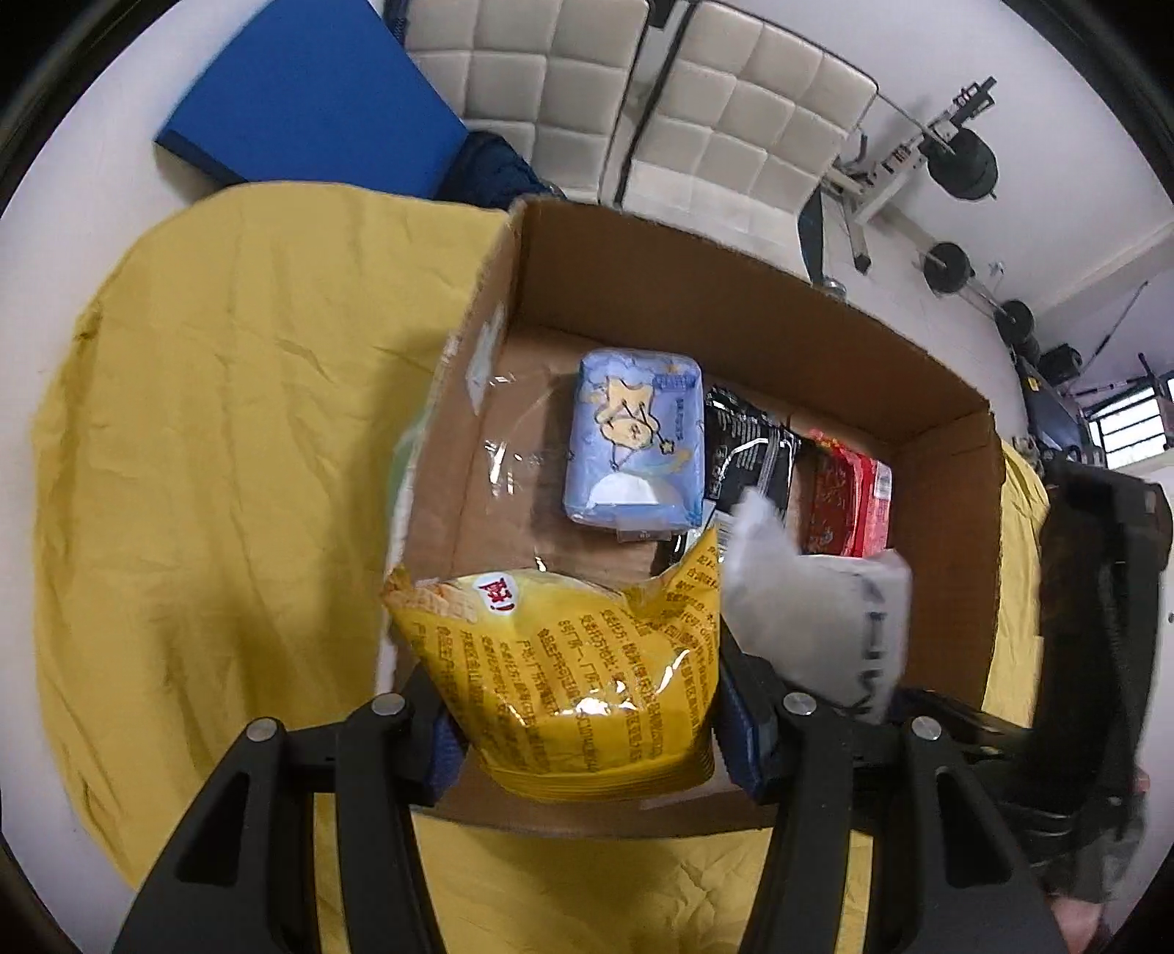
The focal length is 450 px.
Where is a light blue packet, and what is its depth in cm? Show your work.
Pixel: (635, 452)
Edge pixels: (628, 531), (650, 351)
Span in pixels = sqrt((650 - 628)^2 + (531 - 351)^2) = 181 px
Actual span ≈ 10.1 cm
Depth = focal length * actual span / span in pixels = 450 * 10.1 / 181 = 25.1 cm
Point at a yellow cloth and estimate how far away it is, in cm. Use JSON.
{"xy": [220, 439], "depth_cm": 20.9}
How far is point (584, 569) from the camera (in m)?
0.25
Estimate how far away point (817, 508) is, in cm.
28.5
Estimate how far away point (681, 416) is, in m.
0.24
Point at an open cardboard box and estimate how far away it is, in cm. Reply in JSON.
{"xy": [734, 293], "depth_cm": 20.9}
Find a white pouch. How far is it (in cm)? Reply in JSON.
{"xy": [822, 624], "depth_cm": 12.1}
